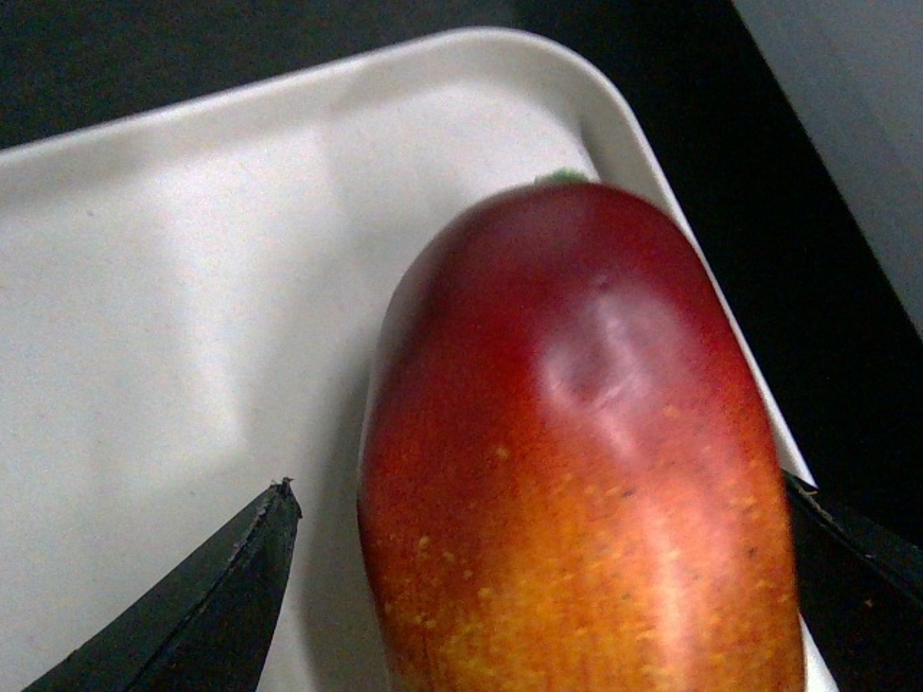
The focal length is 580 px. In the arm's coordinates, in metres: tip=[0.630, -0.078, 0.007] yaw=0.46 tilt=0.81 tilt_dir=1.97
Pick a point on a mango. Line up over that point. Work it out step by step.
Mango: pixel (577, 462)
Going straight down, the gripper lands at: (524, 489)
Offset right in the picture ≈ 0.002 m
Offset up in the picture ≈ 0.001 m
Picture right, in the arm's axes = (cos(yaw), sin(yaw)) = (cos(0.46), sin(0.46)) = (0.896, 0.444)
Picture up, in the arm's axes = (-sin(yaw), cos(yaw)) = (-0.444, 0.896)
Move = offset right × picture right + offset up × picture up = 0.002 × (0.896, 0.444) + 0.001 × (-0.444, 0.896) = (0.001, 0.002) m
New position = tip + move = (0.630, -0.078) + (0.001, 0.002) = (0.631, -0.076) m
Distance to move = √(0.001² + 0.002²) = 0.002 m
Lined up to begin with (within 0.02 m)? 0.002 < 0.02, so yes
